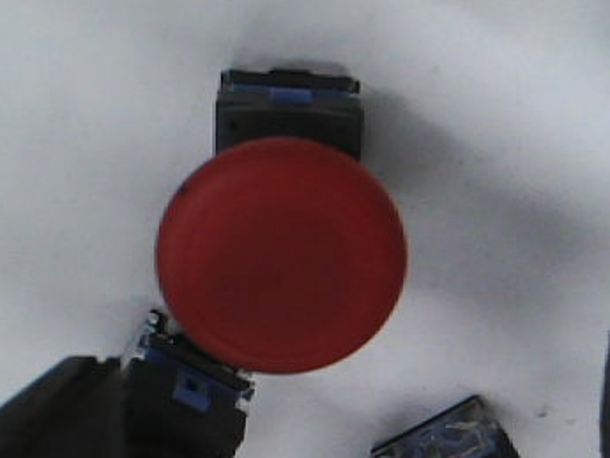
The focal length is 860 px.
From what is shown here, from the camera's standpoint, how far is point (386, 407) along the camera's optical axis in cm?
22.9

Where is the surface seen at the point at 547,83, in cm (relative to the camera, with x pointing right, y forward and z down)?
(5.7, 20.0, -3.4)

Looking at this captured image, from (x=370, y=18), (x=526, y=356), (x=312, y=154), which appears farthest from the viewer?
(x=526, y=356)

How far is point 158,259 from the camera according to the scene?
0.136 metres

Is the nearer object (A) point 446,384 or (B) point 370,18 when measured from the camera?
(B) point 370,18

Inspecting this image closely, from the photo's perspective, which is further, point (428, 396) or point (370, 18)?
point (428, 396)

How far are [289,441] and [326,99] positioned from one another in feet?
0.334

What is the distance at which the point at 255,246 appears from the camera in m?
0.133

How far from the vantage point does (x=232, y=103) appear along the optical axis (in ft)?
0.540

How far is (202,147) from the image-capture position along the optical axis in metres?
0.205

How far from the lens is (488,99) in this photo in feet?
0.661

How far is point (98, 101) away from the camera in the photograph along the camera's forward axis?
0.201 meters

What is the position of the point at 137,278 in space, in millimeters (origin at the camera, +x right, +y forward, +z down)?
(-41, 216, 12)

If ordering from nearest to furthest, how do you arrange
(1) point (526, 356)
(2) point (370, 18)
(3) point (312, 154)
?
(3) point (312, 154)
(2) point (370, 18)
(1) point (526, 356)

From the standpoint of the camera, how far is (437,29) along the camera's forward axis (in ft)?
0.643

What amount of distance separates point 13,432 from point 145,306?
12.5cm

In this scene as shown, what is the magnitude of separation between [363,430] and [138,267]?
73 millimetres

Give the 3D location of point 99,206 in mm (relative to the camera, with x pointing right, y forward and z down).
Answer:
(-48, 209, -6)

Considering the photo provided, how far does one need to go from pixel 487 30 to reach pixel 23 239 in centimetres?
12.0

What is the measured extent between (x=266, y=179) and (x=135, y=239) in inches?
3.58

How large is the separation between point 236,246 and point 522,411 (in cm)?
12.7

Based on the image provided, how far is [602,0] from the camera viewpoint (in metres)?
0.194
